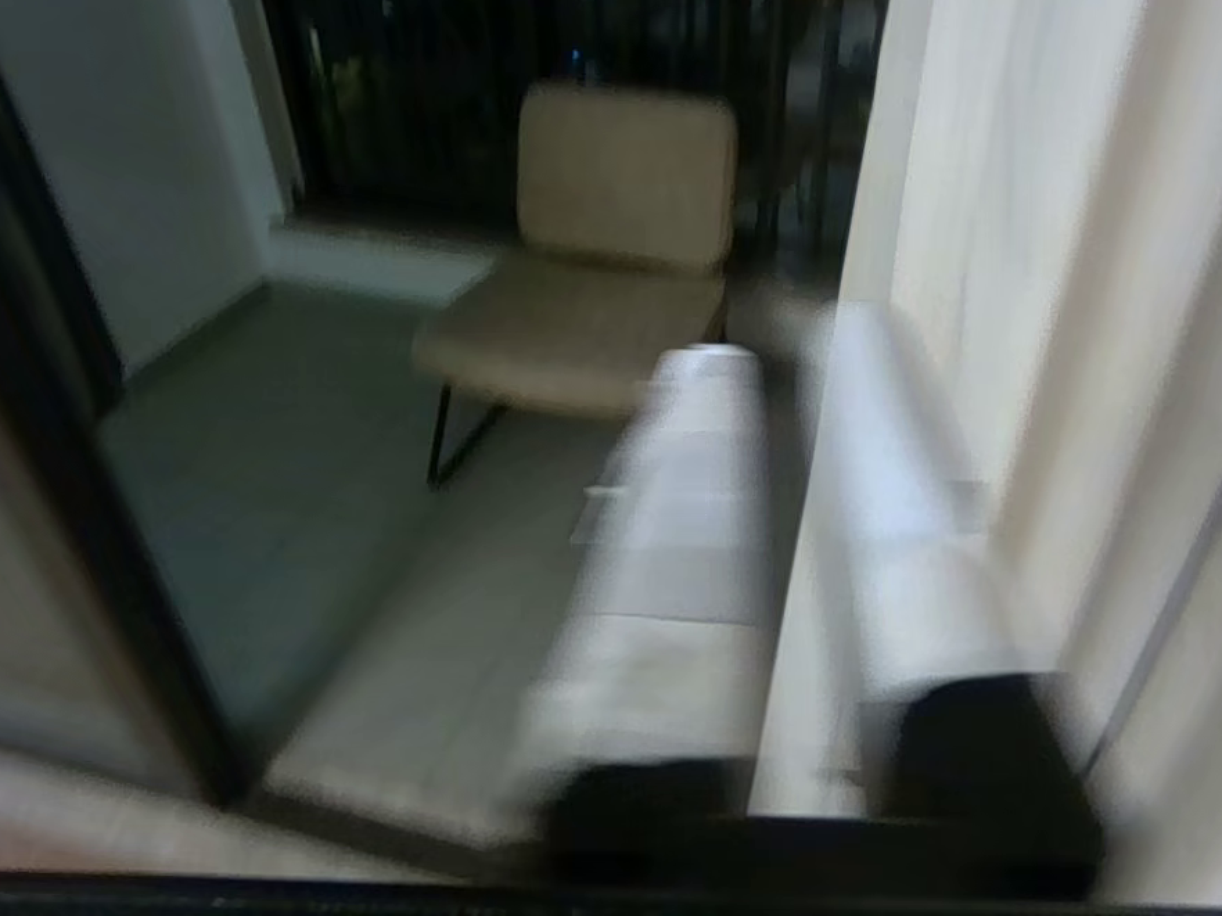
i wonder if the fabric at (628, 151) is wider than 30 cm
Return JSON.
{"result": true}

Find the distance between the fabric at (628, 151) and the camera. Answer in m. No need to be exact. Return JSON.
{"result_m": 2.05}

